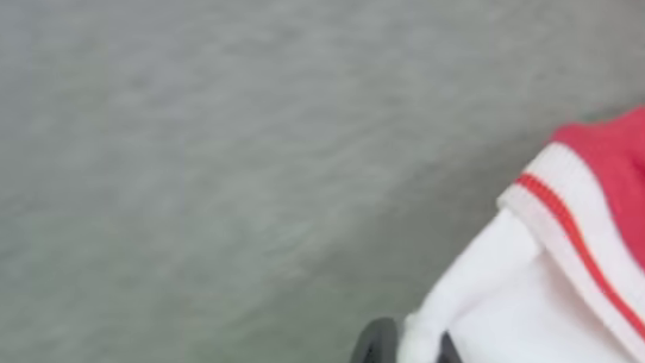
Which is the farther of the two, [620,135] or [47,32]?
[47,32]

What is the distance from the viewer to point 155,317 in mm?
151

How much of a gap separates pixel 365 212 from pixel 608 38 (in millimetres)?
95

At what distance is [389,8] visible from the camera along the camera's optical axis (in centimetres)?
18.4

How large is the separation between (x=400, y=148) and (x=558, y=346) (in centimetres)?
7.1

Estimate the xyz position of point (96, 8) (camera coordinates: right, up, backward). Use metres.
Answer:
(-0.065, 0.050, -0.189)

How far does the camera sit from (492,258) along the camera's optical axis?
119 millimetres

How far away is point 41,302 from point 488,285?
0.11 metres

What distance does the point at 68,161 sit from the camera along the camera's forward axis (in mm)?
169

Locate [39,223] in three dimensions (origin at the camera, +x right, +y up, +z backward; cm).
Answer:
(-7.2, -1.2, -16.3)

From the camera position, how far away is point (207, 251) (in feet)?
0.52

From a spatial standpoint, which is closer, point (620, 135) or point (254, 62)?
point (620, 135)

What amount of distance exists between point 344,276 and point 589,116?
8.6cm

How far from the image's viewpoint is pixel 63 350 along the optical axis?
15.0cm

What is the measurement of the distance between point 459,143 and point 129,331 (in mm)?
100

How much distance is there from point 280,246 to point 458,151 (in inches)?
2.21

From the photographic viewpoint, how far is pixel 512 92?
0.17 metres

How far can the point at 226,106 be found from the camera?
173 mm

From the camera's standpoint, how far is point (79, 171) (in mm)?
168

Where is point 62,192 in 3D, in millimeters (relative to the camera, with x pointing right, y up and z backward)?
(-68, -4, -166)

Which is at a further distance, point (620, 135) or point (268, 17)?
point (268, 17)
